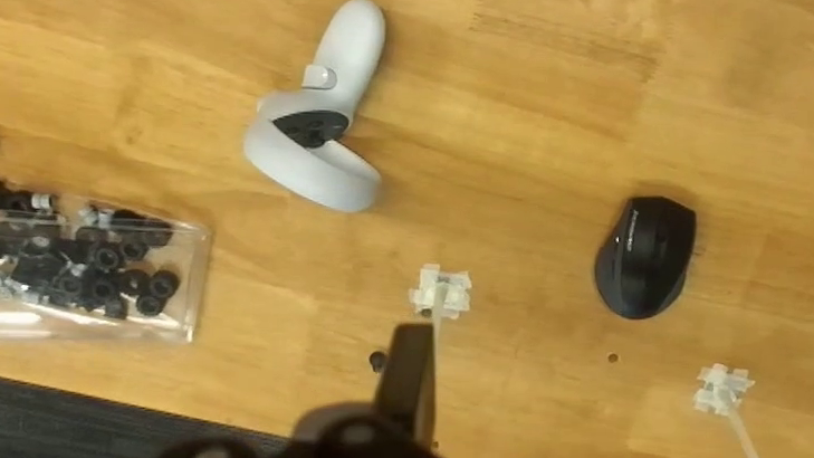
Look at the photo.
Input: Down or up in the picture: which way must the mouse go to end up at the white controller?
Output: up
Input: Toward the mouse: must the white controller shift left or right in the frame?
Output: right
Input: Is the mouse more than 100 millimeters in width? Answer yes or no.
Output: no
